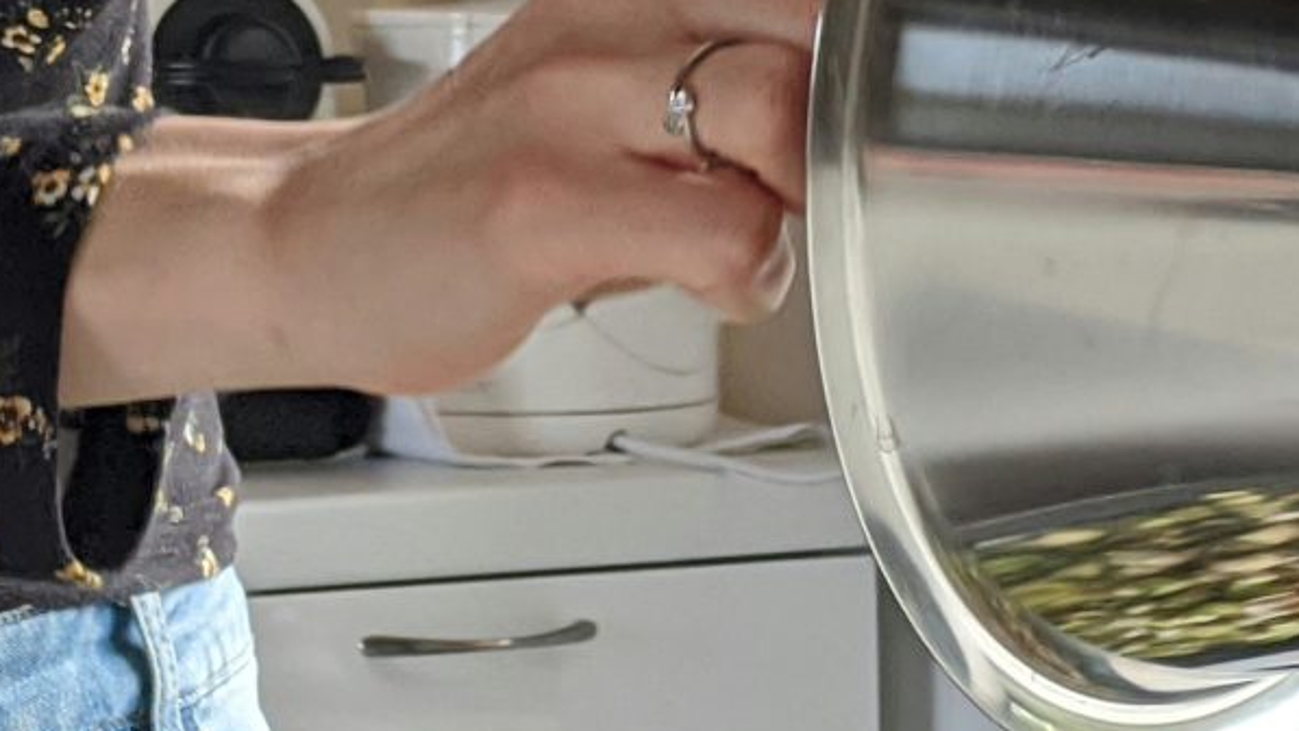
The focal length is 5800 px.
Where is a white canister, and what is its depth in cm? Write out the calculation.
Pixel: (571, 342)
Opposite edges: (390, 7), (627, 434)
Apparent span = √((627 - 390)² + (434 - 7)²) = 488 px
Real span ≈ 20.4 cm
Depth = focal length × real span / apparent span = 5800 × 20.4 / 488 = 242.5 cm
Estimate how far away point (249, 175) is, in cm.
96.5
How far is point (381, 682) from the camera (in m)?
2.256
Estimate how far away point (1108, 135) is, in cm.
89.0
